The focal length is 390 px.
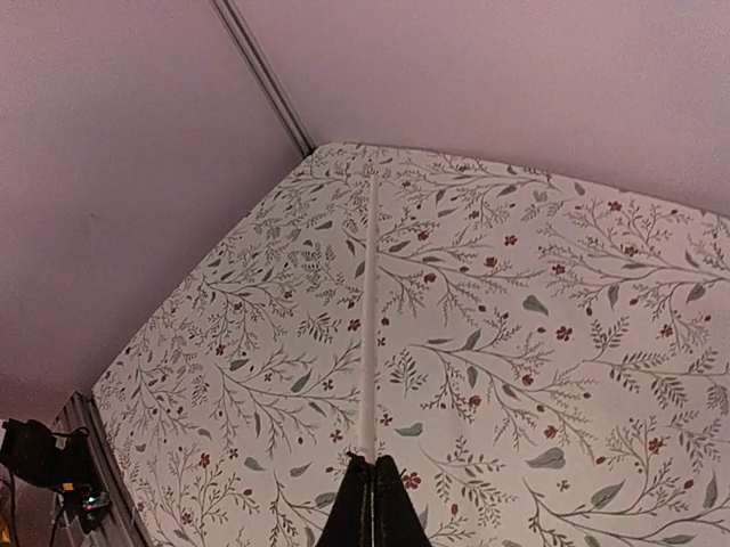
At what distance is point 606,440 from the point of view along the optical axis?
0.26 m

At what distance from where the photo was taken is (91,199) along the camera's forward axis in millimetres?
560

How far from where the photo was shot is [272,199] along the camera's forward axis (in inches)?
29.03

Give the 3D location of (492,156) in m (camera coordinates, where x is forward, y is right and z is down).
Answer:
(0.562, 0.194, -0.176)

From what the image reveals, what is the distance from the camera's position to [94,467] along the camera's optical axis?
1.474 ft

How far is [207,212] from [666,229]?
30.59 inches

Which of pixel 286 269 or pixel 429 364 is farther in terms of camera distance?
pixel 286 269

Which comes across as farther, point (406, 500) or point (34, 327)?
point (34, 327)

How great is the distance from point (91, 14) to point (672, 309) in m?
0.92

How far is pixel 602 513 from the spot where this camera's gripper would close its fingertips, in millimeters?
266

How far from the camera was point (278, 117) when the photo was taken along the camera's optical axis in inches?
31.35

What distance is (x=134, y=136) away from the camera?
0.59m

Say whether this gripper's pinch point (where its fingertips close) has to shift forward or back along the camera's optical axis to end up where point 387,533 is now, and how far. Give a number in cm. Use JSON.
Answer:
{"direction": "back", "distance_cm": 3.3}

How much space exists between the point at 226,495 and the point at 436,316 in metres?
0.31

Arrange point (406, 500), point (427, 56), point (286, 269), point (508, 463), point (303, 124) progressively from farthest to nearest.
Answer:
point (303, 124) > point (286, 269) > point (427, 56) > point (508, 463) > point (406, 500)

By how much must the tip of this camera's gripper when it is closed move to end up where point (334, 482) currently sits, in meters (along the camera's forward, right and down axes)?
(0.241, -0.032, 0.151)

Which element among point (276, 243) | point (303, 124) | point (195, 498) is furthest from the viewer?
point (303, 124)

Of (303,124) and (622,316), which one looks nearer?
(622,316)

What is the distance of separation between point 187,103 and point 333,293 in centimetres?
47.9

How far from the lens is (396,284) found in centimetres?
47.1

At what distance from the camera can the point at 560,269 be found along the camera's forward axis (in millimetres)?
390

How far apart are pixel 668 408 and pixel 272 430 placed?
0.40 meters

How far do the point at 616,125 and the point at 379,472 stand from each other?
1.565 ft

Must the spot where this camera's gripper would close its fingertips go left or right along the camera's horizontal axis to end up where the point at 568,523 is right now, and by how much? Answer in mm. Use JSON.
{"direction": "right", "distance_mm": 158}

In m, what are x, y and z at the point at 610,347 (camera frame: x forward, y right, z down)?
(0.313, 0.230, 0.072)

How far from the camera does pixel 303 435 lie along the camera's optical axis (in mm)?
380

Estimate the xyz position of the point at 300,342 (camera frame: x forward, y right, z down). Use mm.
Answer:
(468, -81, 88)
